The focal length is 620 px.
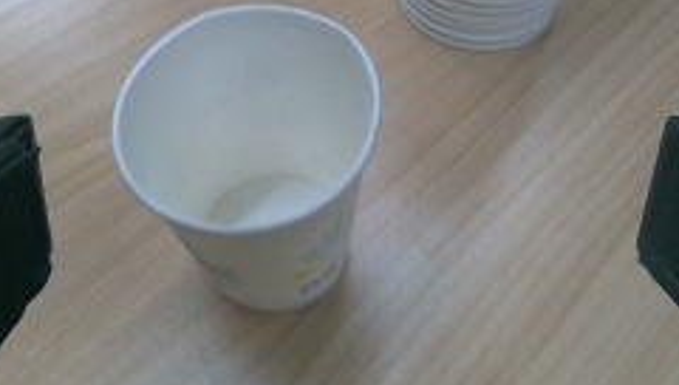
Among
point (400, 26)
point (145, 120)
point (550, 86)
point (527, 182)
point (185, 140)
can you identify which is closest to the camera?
point (145, 120)

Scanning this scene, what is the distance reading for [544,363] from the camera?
20.3cm

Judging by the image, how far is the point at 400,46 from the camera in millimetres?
277

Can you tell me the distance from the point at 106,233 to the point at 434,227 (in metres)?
0.123

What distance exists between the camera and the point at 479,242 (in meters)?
0.226

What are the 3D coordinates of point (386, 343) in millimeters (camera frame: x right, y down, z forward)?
(15, 49, 207)

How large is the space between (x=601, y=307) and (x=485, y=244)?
42mm

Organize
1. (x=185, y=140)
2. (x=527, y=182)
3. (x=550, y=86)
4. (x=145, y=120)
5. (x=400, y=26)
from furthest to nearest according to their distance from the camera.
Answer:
(x=400, y=26) > (x=550, y=86) > (x=527, y=182) > (x=185, y=140) > (x=145, y=120)

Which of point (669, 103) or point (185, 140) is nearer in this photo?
point (185, 140)

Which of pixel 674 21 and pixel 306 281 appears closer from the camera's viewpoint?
pixel 306 281

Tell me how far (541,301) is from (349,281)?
2.56 inches

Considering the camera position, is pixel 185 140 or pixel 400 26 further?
pixel 400 26

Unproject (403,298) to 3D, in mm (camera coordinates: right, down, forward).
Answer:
(21, 36, 215)

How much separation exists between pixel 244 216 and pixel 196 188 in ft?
0.076

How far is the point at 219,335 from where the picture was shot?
208mm

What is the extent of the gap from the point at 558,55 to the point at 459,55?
4.3 centimetres

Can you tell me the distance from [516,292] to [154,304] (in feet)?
0.409

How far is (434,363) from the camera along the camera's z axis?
0.203 metres

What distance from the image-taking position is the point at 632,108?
0.256m

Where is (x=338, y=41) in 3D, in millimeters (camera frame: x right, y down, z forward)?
(-1, -44, 175)

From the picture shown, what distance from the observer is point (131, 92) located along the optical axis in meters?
0.164

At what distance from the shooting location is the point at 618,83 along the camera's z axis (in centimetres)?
26.3

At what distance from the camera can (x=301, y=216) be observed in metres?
0.145
